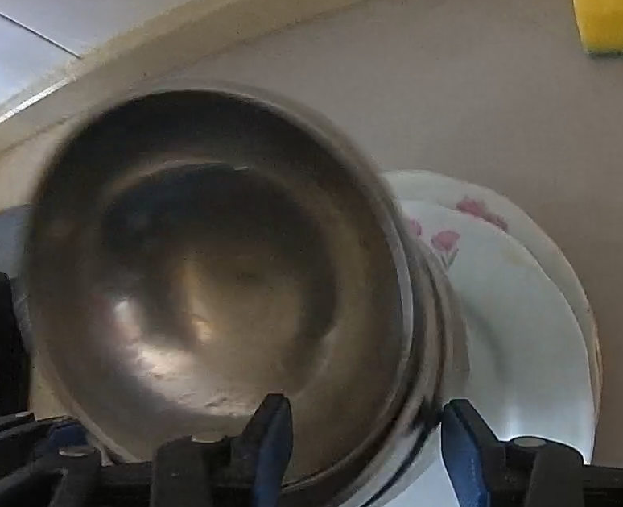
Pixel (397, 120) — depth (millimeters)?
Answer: Around 293 millimeters.
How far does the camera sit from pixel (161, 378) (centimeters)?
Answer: Its depth is about 17.1 centimeters.
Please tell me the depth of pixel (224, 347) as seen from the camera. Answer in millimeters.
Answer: 170 millimeters, roughly.
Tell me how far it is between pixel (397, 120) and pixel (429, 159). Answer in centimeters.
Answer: They're about 2.9 centimeters apart.
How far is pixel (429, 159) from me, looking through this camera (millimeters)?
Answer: Roughly 279 millimeters from the viewpoint.
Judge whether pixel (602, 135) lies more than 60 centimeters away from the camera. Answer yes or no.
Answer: No
